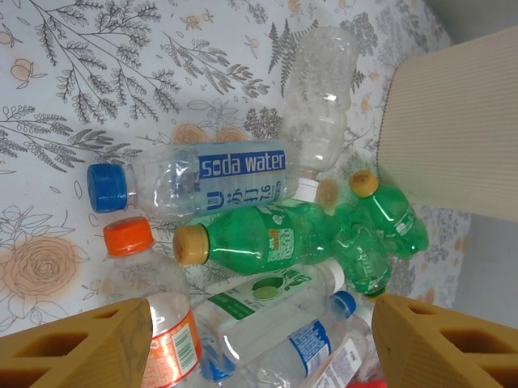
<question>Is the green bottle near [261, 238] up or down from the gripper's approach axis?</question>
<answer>Down.</answer>
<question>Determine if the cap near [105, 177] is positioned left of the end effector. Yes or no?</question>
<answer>Yes.</answer>
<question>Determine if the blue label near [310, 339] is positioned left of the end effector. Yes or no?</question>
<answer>No.</answer>
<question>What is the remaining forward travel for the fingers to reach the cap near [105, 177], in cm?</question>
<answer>About 11.2 cm.</answer>
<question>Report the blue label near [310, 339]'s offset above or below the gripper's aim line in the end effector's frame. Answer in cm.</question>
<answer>19.6 cm down.</answer>
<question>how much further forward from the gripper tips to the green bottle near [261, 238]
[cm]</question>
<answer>About 14.6 cm.</answer>
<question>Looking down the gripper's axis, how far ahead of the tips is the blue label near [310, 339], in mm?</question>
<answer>About 155 mm.</answer>
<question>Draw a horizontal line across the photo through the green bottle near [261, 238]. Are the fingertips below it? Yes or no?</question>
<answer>Yes.</answer>
